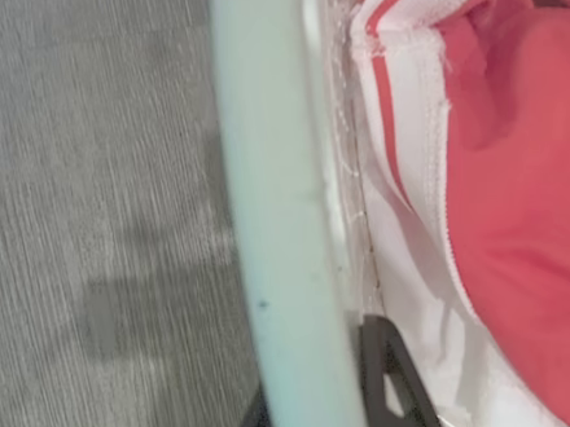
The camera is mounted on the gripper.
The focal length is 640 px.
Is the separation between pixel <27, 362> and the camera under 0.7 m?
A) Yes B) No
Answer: A)
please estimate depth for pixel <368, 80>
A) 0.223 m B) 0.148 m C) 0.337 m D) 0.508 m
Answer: B)
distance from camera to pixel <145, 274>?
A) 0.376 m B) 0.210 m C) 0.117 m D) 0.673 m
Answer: A)
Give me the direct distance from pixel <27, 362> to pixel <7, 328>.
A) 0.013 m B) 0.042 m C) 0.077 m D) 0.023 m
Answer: D)
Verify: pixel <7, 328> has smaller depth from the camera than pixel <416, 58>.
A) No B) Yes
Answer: A)
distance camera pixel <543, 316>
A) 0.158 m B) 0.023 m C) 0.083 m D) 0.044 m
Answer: A)
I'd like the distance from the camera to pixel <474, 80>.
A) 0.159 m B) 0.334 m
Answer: A)
